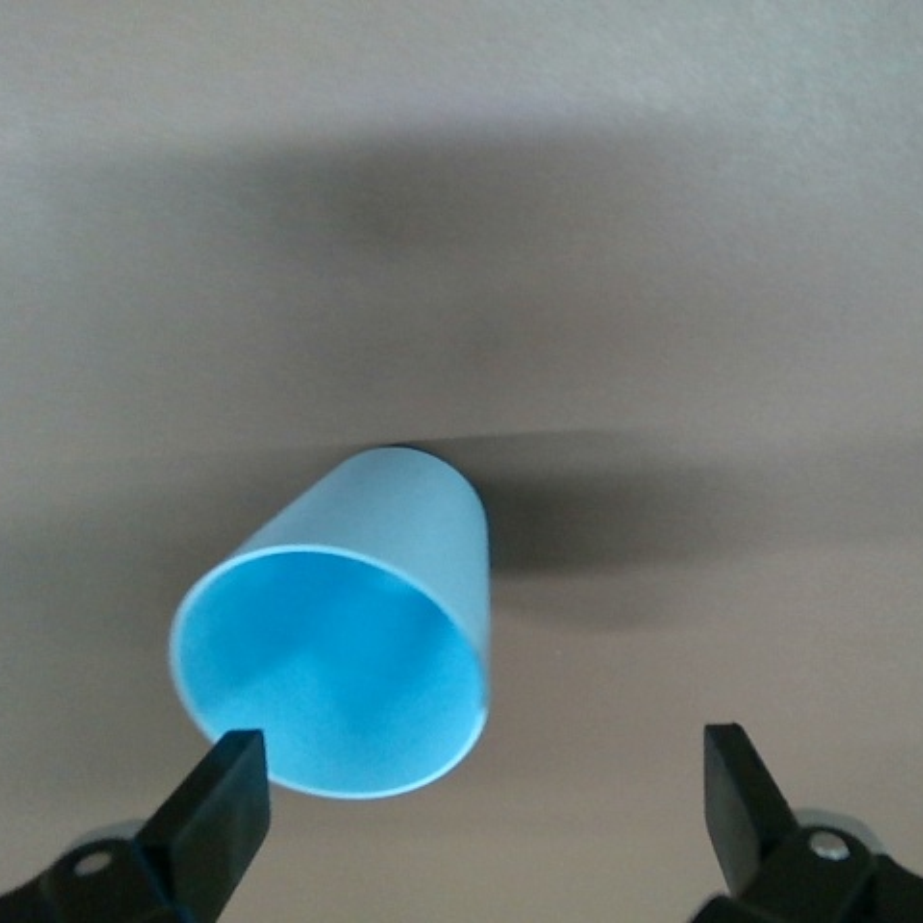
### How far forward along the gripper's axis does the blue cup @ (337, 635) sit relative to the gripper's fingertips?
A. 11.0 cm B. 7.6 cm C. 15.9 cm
B.

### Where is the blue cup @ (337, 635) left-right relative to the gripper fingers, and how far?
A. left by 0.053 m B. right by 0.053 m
A.

